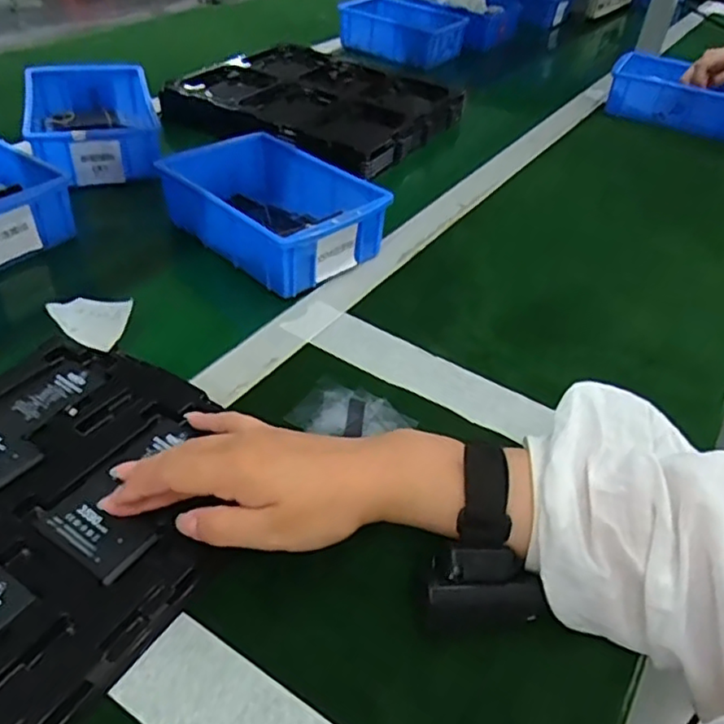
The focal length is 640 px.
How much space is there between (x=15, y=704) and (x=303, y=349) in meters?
0.30

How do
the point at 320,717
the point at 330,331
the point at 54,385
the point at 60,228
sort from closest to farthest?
1. the point at 320,717
2. the point at 54,385
3. the point at 330,331
4. the point at 60,228

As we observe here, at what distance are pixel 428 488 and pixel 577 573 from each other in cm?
8.5

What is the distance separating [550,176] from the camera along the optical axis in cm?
80.9

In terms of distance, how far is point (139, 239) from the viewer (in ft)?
2.37

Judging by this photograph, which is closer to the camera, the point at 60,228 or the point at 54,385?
the point at 54,385

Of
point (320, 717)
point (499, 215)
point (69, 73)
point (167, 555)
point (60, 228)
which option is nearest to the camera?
point (320, 717)

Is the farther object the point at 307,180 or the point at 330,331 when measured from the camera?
the point at 307,180

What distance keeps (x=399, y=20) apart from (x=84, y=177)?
0.70m

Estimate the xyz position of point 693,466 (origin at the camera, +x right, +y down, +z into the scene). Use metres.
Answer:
(0.179, 0.057, 0.349)

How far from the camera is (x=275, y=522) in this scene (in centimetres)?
32.5

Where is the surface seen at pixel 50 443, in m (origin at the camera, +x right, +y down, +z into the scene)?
(-0.193, 0.051, 0.400)

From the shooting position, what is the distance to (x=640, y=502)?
33.0cm

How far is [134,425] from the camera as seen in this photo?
1.374 feet

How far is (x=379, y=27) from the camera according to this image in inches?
43.88

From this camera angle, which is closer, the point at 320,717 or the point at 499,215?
the point at 320,717

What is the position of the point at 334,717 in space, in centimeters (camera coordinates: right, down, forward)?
(-1.3, 17.2, 31.1)

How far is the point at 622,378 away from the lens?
1.684ft

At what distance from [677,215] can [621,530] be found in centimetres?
62.3

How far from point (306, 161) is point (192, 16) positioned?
29.23 inches

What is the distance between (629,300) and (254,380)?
37.0 cm

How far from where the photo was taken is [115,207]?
711mm

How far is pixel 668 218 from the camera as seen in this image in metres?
0.81
